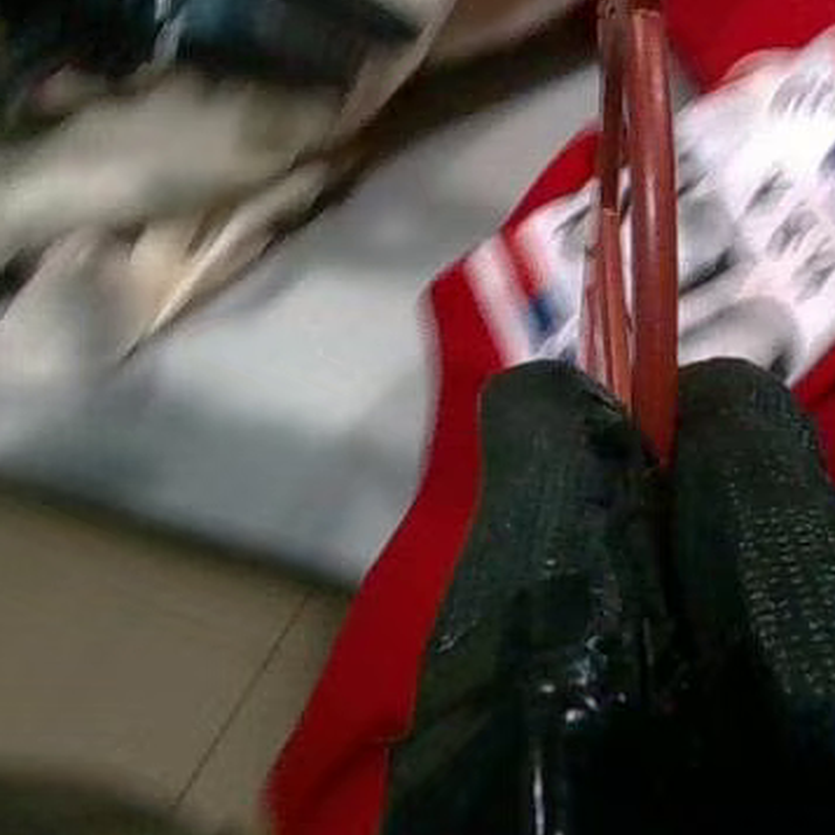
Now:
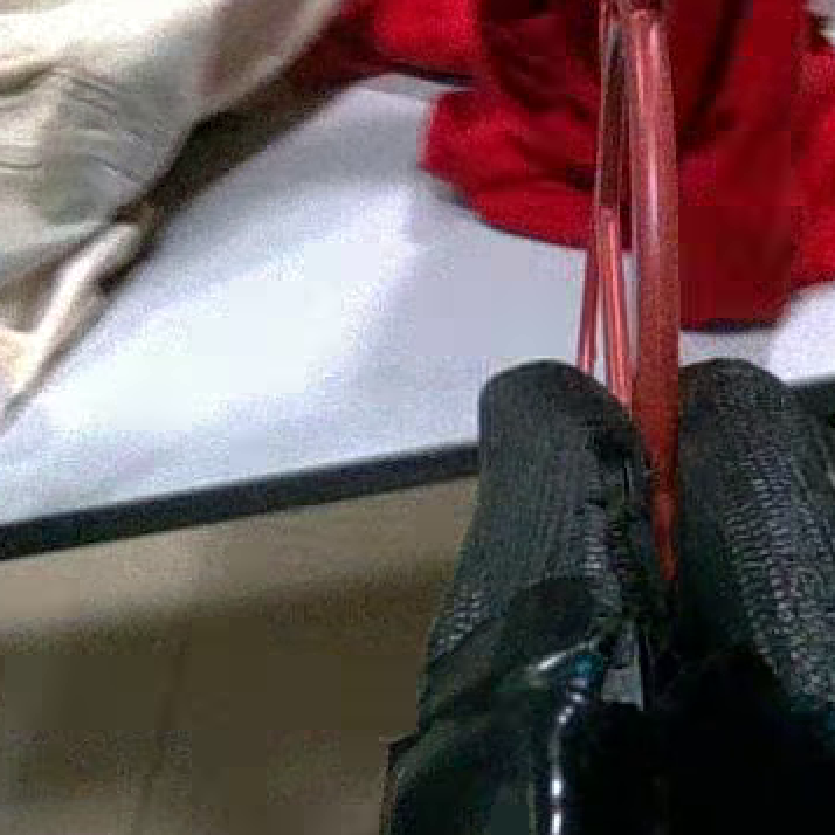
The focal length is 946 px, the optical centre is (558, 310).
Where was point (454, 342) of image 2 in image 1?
hidden
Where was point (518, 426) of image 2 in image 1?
on the gripper
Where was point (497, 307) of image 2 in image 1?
hidden
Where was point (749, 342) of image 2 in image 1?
out of view
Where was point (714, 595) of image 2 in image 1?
on the gripper
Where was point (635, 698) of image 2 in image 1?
on the gripper
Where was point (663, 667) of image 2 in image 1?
on the gripper
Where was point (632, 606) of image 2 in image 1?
on the gripper
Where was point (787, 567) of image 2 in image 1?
on the gripper
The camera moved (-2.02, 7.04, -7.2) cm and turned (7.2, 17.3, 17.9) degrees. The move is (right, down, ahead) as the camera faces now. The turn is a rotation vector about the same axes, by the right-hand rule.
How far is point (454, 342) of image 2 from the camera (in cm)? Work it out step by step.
Same point in image 1: hidden, so can't triangulate
Depth by eye ~ 32.2 cm
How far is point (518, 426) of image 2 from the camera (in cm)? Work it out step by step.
Same point in image 1: it moves with the camera, so can't triangulate
Depth by eye ~ 7.7 cm
